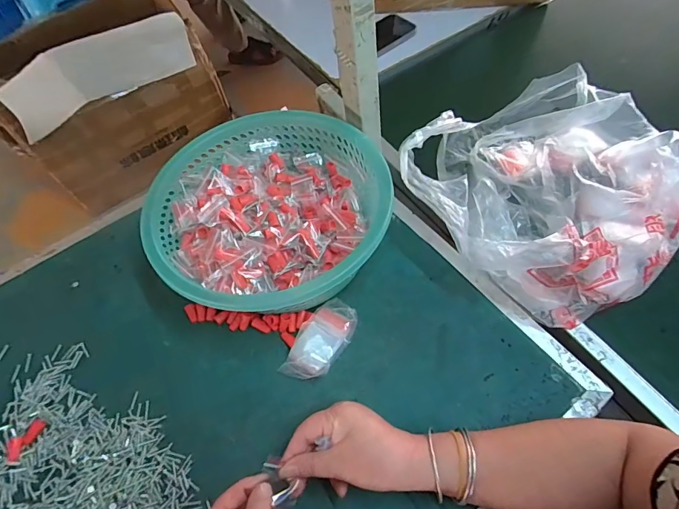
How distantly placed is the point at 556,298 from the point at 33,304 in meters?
0.64

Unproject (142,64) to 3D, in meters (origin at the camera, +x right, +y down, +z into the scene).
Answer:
(-0.586, -0.571, 1.331)

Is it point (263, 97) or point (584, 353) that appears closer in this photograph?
point (584, 353)

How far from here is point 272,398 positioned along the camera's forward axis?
0.47m

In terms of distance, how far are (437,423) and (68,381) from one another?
41.5cm

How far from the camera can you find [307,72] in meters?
0.80

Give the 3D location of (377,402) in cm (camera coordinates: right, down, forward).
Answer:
(4.2, 16.0, 45.2)

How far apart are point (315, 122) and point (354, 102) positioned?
0.191 feet

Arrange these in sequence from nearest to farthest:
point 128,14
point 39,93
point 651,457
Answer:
1. point 651,457
2. point 39,93
3. point 128,14

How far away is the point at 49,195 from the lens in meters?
1.78

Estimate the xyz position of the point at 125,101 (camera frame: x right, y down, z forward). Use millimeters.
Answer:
(-648, -468, 1361)

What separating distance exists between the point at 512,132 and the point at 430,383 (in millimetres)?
386

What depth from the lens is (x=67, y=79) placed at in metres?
1.20

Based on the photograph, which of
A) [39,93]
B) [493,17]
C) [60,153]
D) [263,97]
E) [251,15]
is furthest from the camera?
[263,97]

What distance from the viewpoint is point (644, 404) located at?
41.4cm

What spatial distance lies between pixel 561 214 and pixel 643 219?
9.1cm

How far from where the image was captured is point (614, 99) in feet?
1.79

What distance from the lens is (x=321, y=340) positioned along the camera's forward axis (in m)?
0.48

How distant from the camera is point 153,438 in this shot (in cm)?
46.1

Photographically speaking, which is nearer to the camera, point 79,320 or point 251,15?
point 79,320

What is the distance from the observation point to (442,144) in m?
0.54

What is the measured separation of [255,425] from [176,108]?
1.34m

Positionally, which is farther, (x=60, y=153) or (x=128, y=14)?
(x=128, y=14)
